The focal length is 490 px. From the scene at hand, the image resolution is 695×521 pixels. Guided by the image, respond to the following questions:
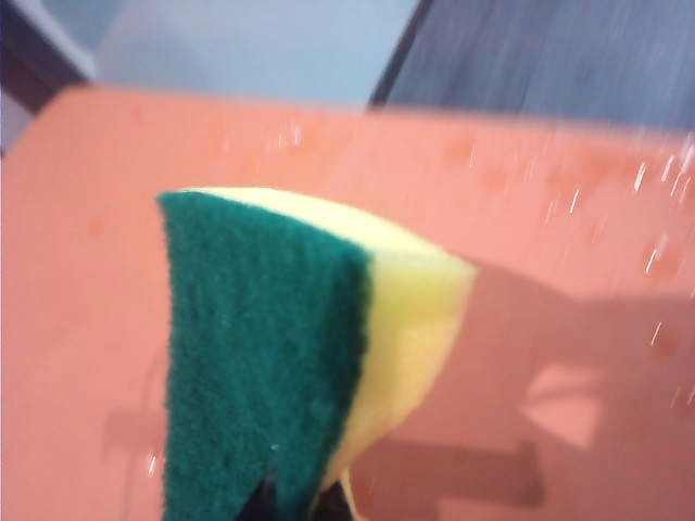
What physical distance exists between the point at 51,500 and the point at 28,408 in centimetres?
5.8

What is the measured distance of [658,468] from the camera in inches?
6.87

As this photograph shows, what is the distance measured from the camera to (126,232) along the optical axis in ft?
1.047

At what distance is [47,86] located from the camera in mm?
517

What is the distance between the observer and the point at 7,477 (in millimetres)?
258

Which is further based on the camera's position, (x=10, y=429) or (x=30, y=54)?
(x=30, y=54)

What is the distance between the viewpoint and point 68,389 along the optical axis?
0.274 metres

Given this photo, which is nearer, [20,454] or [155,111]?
[20,454]

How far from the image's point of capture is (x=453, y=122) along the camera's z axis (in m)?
0.277

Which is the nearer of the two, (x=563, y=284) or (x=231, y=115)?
(x=563, y=284)

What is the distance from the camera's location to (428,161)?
0.269 meters

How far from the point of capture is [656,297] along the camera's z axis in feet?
0.660

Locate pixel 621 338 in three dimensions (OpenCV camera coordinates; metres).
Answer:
(0.107, 0.032, 0.198)

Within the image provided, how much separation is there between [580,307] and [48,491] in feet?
0.881

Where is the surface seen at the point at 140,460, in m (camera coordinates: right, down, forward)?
(-0.103, 0.097, 0.239)

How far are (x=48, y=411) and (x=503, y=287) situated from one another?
0.816ft

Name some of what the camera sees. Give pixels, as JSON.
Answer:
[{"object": "sponge", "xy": [273, 347]}]

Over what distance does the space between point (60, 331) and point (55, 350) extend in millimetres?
12
